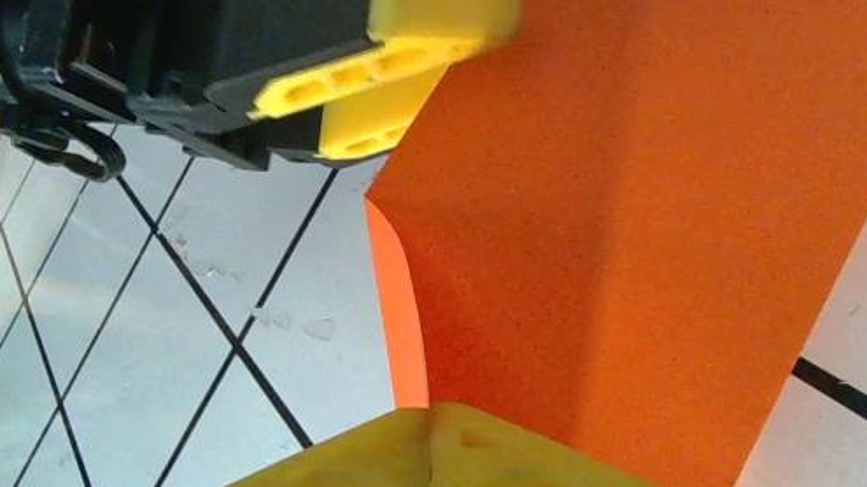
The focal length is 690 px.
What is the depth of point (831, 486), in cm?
12.6
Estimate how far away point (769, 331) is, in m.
0.13
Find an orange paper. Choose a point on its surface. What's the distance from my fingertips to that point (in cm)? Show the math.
Where the fingertips would meet: at (428, 445), depth: about 9.3 cm
Orange paper: at (620, 207), depth: about 14.5 cm
Ahead = object depth - fingertip depth = 14.5 - 9.3 = 5.2 cm
Right of the fingertips: about 4.1 cm
Down from the fingertips: about -3.1 cm
Straight-line distance = sqrt(ahead^2 + right^2 + down^2) = sqrt(5.2^2 + 4.1^2 + (-3.1)^2) = 7.3 cm
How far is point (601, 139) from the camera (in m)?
0.15
